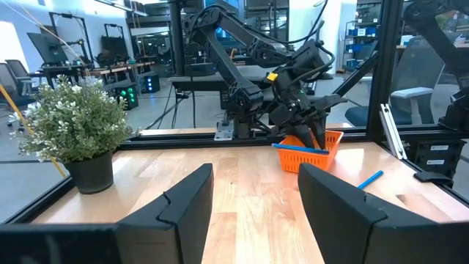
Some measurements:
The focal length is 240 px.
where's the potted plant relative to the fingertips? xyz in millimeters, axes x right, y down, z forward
(-270, -46, 271)
